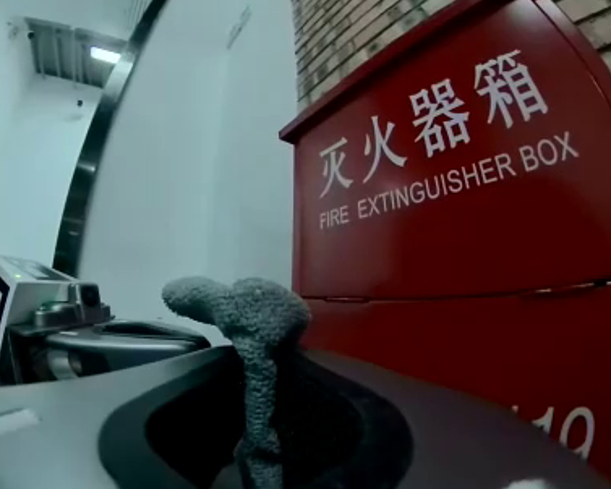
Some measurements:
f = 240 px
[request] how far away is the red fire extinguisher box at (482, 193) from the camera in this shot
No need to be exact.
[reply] 16 cm
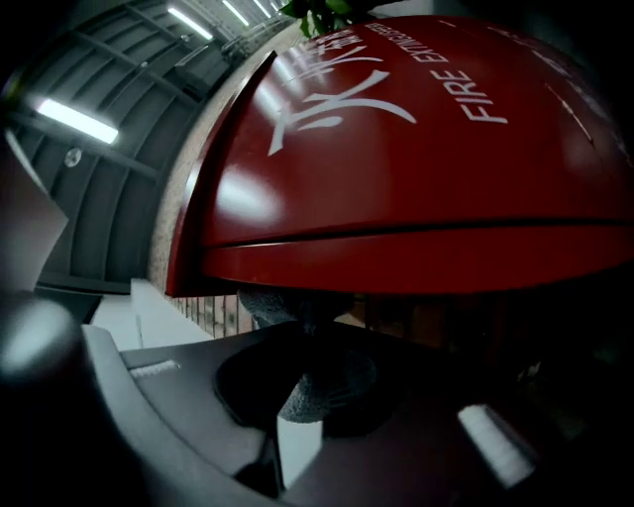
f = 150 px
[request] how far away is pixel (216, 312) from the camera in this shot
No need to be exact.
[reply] 34 cm
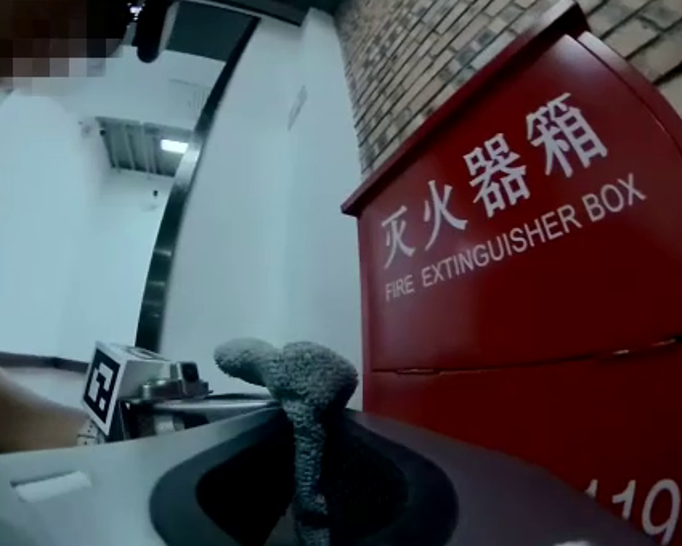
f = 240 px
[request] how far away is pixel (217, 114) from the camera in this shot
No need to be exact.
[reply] 75 cm
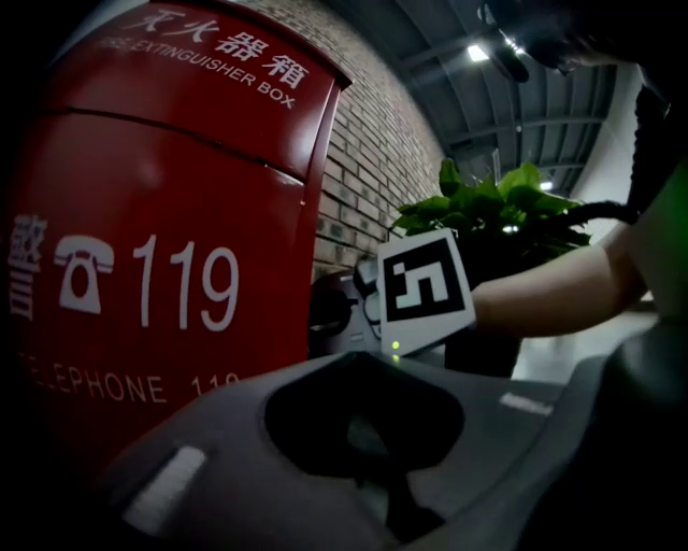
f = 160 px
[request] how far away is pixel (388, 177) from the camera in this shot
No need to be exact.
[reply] 64 cm
